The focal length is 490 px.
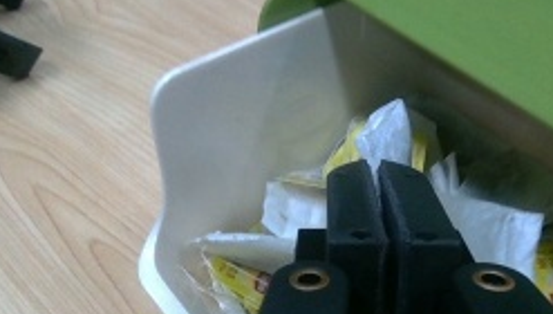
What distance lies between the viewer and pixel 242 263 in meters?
0.17

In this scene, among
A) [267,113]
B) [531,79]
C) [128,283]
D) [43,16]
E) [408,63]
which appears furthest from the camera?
[43,16]

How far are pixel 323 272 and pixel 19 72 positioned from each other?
0.984ft

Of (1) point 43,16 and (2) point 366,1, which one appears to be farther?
(1) point 43,16

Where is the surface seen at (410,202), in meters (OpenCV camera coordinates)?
(0.026, 0.009, 0.090)

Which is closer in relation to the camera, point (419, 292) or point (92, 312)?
point (419, 292)

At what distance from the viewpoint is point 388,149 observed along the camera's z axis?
145mm

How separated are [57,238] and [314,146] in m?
0.13

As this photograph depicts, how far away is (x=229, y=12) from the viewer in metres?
0.38

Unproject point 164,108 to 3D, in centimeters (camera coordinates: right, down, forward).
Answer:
(-3.0, -1.3, 13.6)

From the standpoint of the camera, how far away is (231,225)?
18.3cm

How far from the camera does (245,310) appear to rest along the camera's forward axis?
16.1 cm

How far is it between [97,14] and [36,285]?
0.22m

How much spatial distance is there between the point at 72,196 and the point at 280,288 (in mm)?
212

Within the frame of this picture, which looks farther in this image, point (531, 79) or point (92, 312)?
point (92, 312)

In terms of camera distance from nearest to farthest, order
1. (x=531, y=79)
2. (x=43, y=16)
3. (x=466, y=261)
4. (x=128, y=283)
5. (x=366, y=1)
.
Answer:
(x=466, y=261) → (x=531, y=79) → (x=366, y=1) → (x=128, y=283) → (x=43, y=16)

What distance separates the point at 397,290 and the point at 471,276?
0.042 feet

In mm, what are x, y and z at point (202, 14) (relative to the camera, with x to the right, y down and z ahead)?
(-54, -105, 373)

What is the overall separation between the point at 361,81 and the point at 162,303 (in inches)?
4.14

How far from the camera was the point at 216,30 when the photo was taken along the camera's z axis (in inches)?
14.12

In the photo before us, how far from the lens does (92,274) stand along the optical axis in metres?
0.22

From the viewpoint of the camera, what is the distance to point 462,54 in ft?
0.38

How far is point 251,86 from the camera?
15.1cm
